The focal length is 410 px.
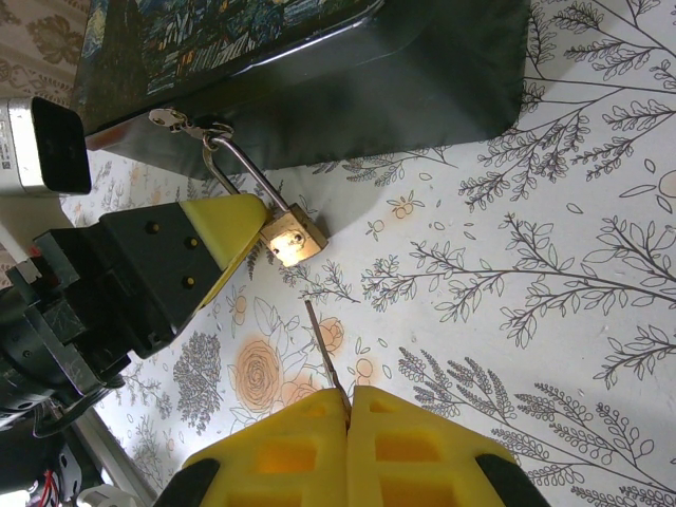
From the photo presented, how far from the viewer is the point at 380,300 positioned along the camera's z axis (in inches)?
7.24

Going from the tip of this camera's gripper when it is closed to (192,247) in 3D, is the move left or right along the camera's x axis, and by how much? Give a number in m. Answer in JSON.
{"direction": "left", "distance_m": 0.066}

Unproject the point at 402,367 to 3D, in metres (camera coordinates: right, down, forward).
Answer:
(0.026, 0.047, 0.172)

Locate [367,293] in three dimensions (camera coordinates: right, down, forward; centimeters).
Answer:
(1.2, 1.8, 18.9)

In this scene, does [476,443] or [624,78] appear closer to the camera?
[476,443]

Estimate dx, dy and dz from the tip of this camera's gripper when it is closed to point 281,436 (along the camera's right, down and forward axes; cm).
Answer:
(-1.1, -0.4, -2.3)

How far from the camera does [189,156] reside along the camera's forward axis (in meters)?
0.226

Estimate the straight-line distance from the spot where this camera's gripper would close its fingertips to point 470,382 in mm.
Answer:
77

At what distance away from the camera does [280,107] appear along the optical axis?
0.151 m

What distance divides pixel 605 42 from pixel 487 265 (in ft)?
0.283

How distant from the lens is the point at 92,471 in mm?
341

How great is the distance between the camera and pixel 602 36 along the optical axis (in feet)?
0.464

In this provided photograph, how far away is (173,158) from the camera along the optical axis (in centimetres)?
23.4

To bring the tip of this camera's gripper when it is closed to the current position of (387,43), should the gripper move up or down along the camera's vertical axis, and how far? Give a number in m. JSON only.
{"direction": "up", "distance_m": 0.089}

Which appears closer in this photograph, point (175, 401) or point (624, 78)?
point (624, 78)

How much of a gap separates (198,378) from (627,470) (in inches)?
9.05

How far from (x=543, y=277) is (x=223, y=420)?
0.195 meters

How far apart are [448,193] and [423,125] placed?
3.2 centimetres

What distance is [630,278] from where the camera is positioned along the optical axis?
0.126 metres

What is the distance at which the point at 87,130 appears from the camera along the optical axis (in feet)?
0.703

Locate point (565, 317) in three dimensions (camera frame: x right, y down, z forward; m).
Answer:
(0.074, 0.021, 0.136)

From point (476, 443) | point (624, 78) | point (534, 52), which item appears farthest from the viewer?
point (534, 52)

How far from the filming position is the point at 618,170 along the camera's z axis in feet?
0.434

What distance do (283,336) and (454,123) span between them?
137 millimetres

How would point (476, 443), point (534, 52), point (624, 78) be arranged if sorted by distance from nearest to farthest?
point (476, 443)
point (624, 78)
point (534, 52)

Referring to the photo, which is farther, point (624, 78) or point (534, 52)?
point (534, 52)

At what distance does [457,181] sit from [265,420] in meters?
0.127
